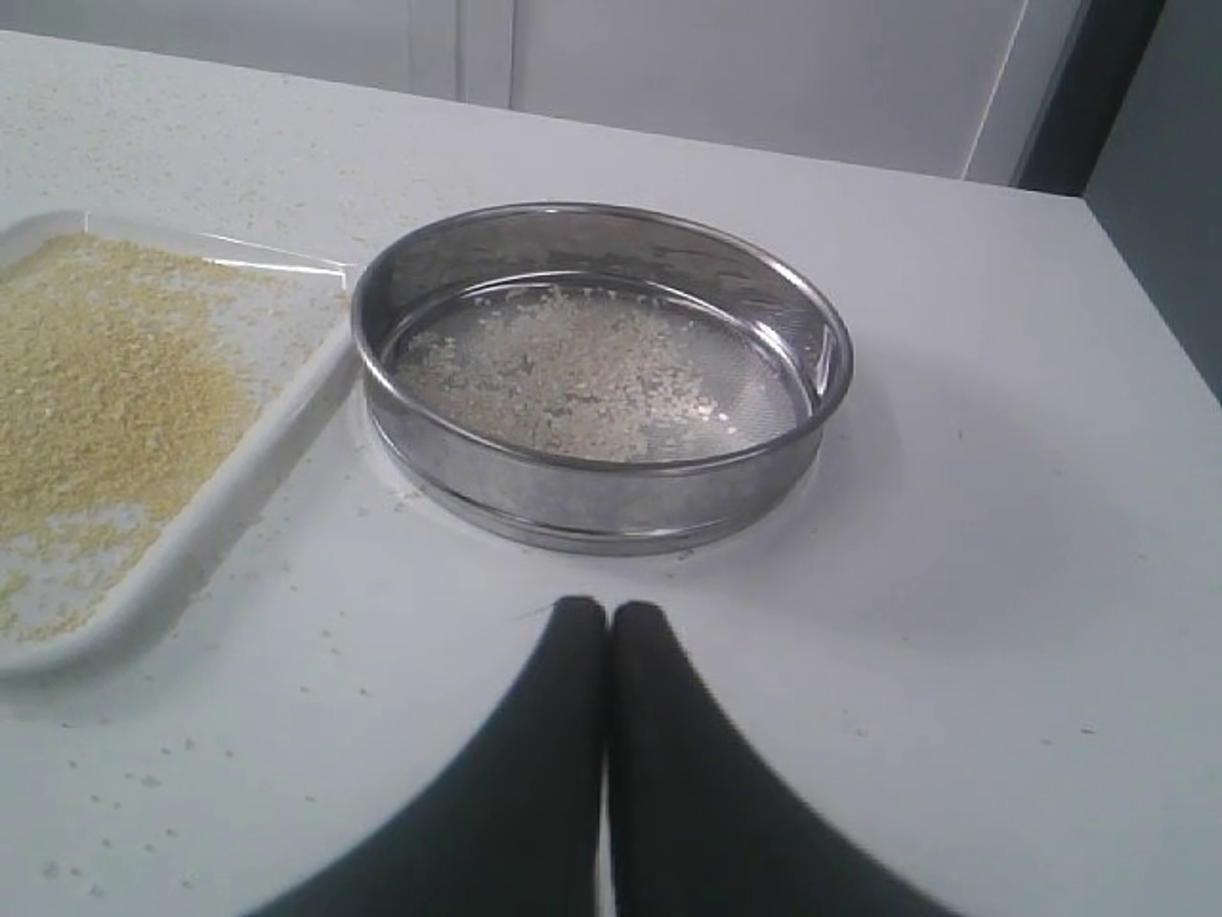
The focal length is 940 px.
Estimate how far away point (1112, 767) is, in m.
0.29
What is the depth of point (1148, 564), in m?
0.36
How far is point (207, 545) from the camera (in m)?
0.33
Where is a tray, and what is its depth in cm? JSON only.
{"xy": [277, 306], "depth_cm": 45.6}
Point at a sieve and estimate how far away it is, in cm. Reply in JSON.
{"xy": [600, 381], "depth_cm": 42.9}
